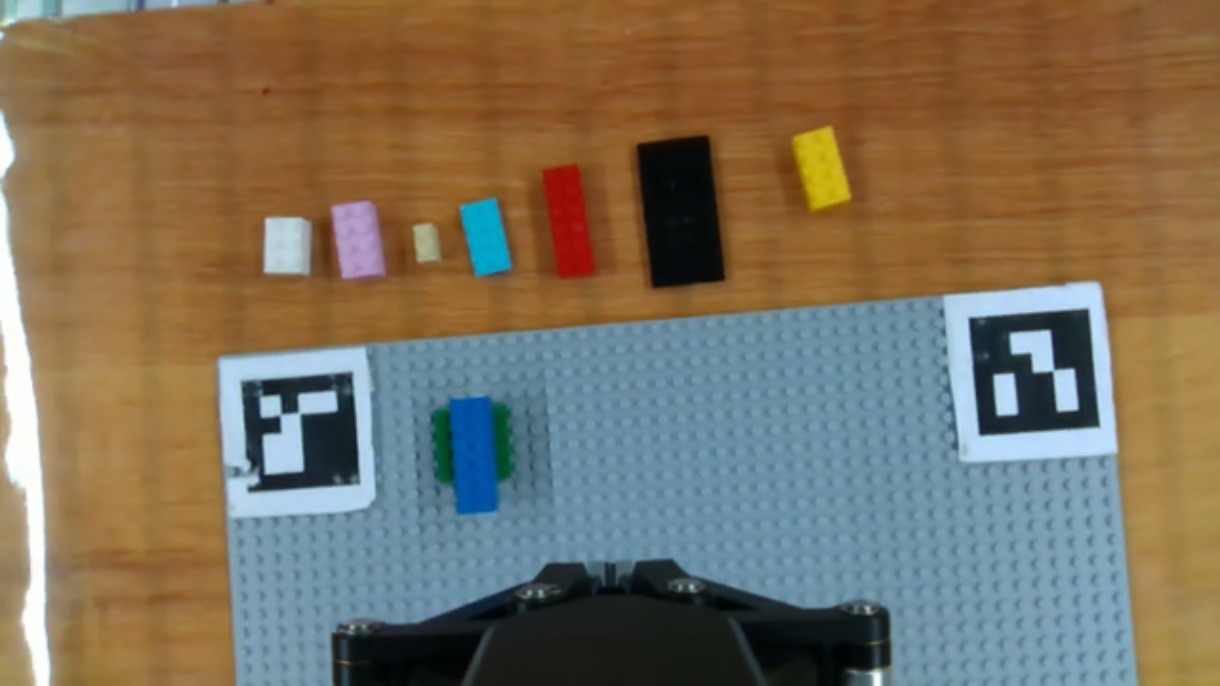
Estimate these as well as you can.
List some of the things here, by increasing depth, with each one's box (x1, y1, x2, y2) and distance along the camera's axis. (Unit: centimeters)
- blue lego brick: [450, 396, 499, 514]; 35.6 cm
- black white fiducial marker: [946, 284, 1117, 463]; 36.4 cm
- yellow lego brick: [793, 128, 850, 212]; 36.4 cm
- gray lego baseplate: [229, 297, 1136, 686]; 37.0 cm
- red lego brick: [543, 164, 595, 278]; 37.1 cm
- pink lego brick: [332, 202, 385, 280]; 37.4 cm
- white lego brick: [414, 223, 442, 263]; 37.4 cm
- black lego brick: [637, 137, 724, 288]; 37.4 cm
- green lego brick: [494, 404, 515, 480]; 37.5 cm
- white lego brick: [263, 217, 313, 276]; 37.6 cm
- green lego brick: [433, 408, 454, 484]; 37.6 cm
- blue lego brick: [461, 198, 513, 276]; 37.8 cm
- black white fiducial marker: [219, 349, 376, 516]; 38.1 cm

